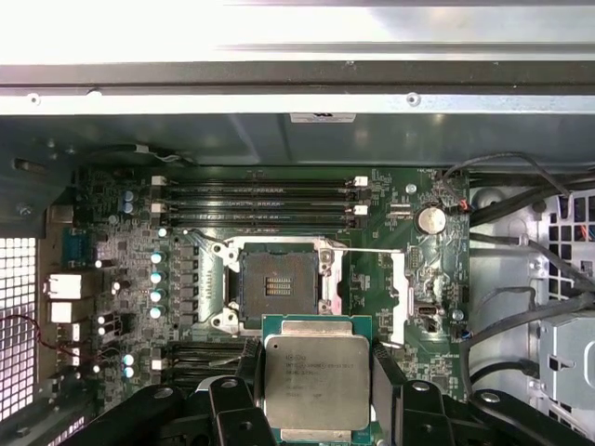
Q: I want to know how far point (458,370) is from the camera. [cm]
A: 27.7
Q: whats closer to the camera the cpu seen at (316,376) or the socket seen at (276,283)
A: cpu
Q: What's the range from the camera to point (577,176) (cm)?
A: 26.4
Q: Which has more distance from the camera: point (537,33) or point (124,418)?
A: point (537,33)
